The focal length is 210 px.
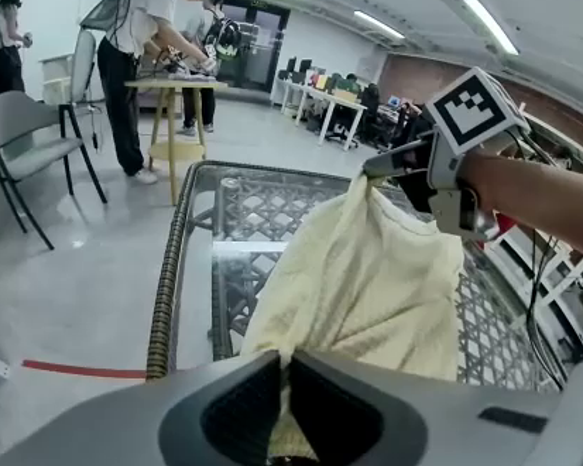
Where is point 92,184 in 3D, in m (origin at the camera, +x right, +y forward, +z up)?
(-1.483, 1.228, 0.398)

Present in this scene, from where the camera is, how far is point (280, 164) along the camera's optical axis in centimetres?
224.2

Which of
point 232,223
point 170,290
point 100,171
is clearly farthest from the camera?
point 100,171

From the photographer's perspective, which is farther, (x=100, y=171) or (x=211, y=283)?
(x=100, y=171)

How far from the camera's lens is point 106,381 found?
1.688 feet

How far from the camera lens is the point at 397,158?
0.795 feet

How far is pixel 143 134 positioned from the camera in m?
2.091

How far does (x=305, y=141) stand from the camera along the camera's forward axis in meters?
3.228

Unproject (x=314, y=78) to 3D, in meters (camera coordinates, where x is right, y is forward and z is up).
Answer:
(0.415, 3.316, 2.695)

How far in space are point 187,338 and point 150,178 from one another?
1.681 meters

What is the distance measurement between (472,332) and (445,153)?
24.8cm

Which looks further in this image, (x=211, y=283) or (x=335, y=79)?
(x=335, y=79)

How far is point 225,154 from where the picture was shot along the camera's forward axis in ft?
6.886

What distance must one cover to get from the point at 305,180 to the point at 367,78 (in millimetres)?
7047

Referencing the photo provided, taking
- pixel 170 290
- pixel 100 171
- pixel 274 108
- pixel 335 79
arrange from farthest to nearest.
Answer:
1. pixel 274 108
2. pixel 335 79
3. pixel 100 171
4. pixel 170 290

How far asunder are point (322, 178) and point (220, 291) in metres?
0.333

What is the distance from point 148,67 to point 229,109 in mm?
1710

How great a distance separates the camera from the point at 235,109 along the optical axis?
391.9 cm

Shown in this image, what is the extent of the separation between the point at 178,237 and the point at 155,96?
3.771 m

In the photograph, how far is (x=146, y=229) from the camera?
1074 millimetres

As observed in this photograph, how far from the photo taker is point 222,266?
219 mm

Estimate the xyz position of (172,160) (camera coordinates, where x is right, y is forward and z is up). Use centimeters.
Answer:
(-69.6, 113.9, 44.3)

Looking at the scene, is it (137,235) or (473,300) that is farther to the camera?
(137,235)
